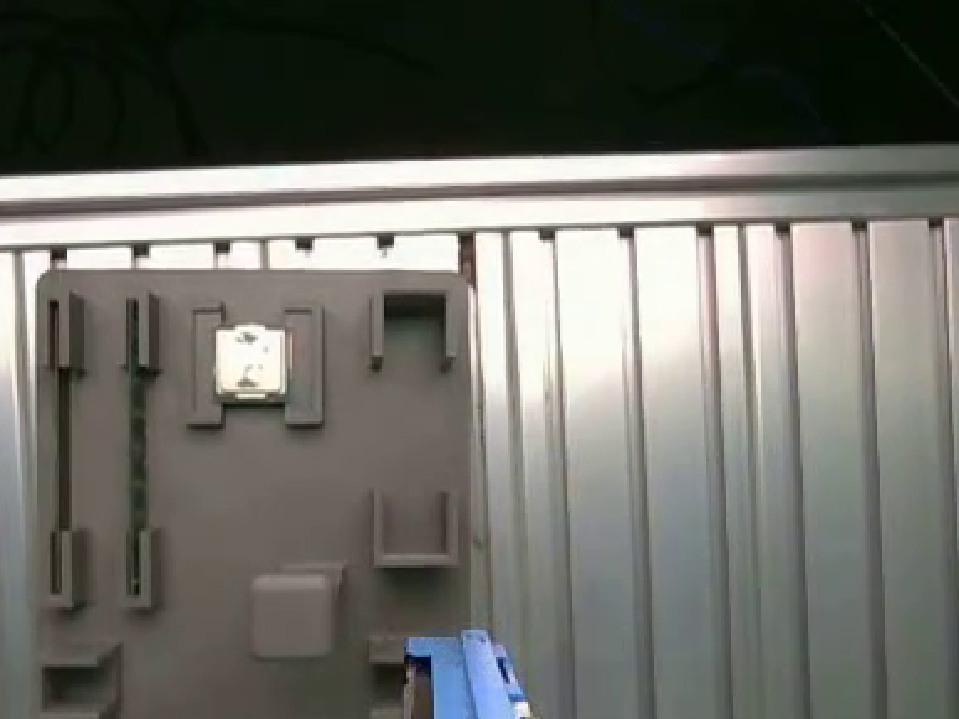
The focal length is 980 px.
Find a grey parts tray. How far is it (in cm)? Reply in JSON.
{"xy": [256, 440], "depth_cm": 47.2}
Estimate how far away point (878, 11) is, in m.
1.35
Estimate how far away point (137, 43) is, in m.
1.30
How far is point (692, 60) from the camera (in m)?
1.34
